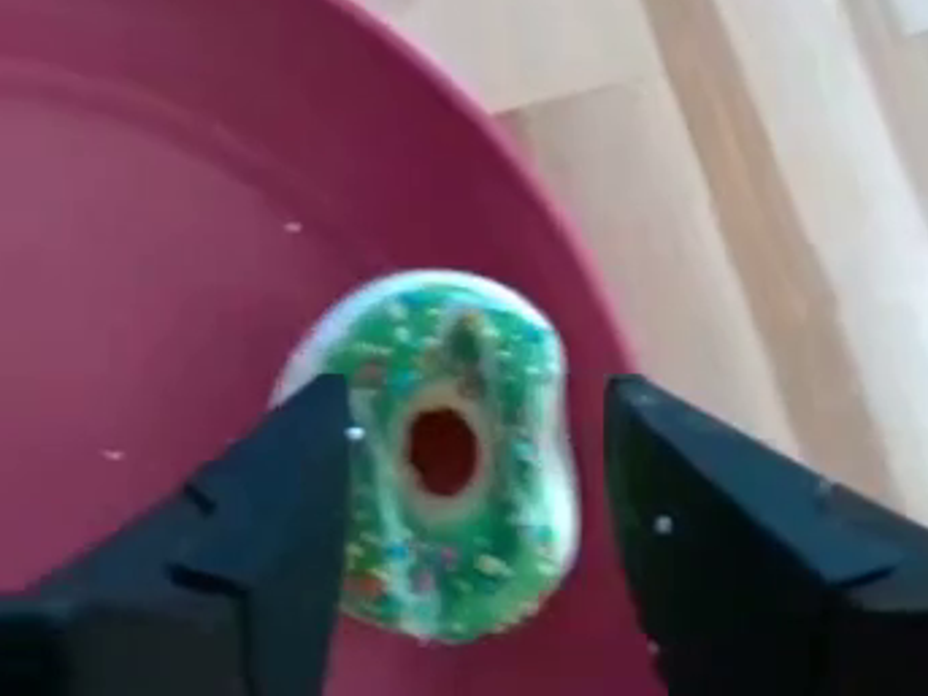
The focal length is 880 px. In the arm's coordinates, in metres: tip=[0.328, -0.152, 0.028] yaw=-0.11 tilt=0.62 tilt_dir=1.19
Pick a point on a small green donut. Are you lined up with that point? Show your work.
Small green donut: pixel (442, 448)
Going straight down, the gripper lands at: (472, 407)
Error right in the picture: about -0.003 m
Error up in the picture: about -0.005 m
Picture right, in the arm's axes = (cos(yaw), sin(yaw)) = (cos(-0.11), sin(-0.11)) = (0.994, -0.110)
Picture up, in the arm's axes = (-sin(yaw), cos(yaw)) = (0.110, 0.994)
Move = error right * picture right + error up * picture up = -0.003 * (0.994, -0.110) + (-0.005) * (0.110, 0.994) = (-0.004, -0.005) m
Goal = tip + move = (0.328, -0.152) + (-0.004, -0.005) = (0.324, -0.157) m
Length of the move = sqrt((-0.004)^2 + (-0.005)^2) = 0.006 m
Lined up (within 0.02 m)? 0.006 < 0.02, so yes
